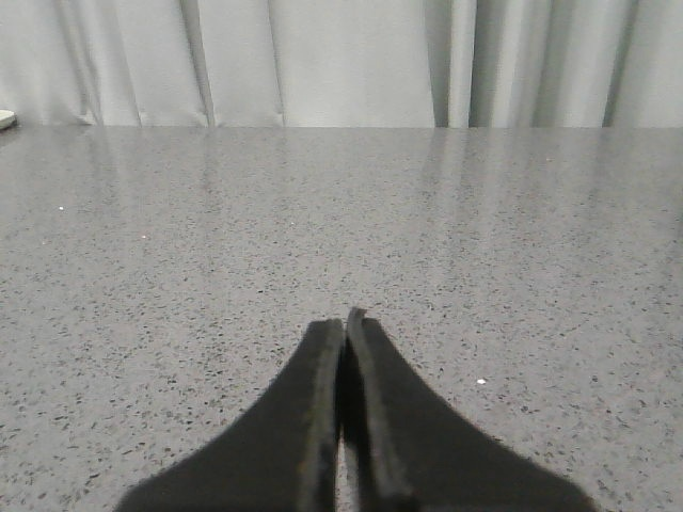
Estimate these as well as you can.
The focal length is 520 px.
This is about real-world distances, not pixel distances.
Question: How far is the spot at pixel (336, 274) located from the spot at pixel (499, 107)?
Answer: 18.2 inches

Question: camera to the spot at pixel (336, 274) distance pls
Answer: 12.5 inches

Question: depth of the spot at pixel (152, 321)
Answer: 10.7 inches

Question: For this image, is the spot at pixel (434, 240) less than 7 inches away from the camera? Reply YES or NO.
Answer: NO

